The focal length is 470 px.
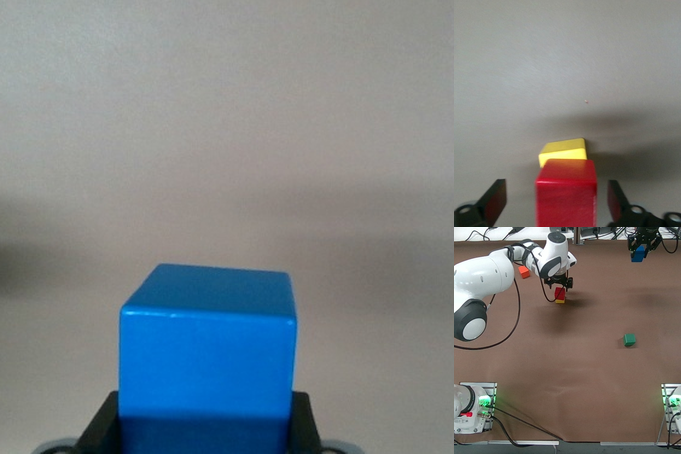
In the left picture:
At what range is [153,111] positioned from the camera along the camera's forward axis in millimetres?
422

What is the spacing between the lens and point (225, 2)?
1.303 feet

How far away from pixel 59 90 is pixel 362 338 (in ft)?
1.22

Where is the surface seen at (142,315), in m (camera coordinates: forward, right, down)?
(0.134, -0.024, 0.026)

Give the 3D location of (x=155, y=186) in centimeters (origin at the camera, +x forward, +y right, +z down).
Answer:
(43.9, -6.6, -3.7)

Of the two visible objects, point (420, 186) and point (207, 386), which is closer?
point (207, 386)

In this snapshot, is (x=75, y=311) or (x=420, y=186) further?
(x=75, y=311)

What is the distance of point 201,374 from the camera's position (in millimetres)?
134

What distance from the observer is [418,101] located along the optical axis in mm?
406

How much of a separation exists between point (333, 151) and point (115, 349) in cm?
29.5

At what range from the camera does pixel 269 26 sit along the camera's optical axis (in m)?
0.40

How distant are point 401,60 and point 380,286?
0.21 m

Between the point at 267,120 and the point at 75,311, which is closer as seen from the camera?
the point at 267,120

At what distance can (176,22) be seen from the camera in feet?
1.32

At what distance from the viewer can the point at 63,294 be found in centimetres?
47.3

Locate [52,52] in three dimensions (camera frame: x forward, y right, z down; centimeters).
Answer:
(41.6, -15.1, -15.1)

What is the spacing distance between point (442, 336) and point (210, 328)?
1.322 feet

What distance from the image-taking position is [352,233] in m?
0.44

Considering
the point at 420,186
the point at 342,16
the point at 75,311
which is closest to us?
the point at 342,16

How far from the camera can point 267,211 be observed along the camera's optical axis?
43.8cm

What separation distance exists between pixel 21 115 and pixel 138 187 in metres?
0.12

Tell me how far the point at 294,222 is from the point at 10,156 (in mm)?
271

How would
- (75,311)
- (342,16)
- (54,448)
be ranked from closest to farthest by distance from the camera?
(54,448) < (342,16) < (75,311)
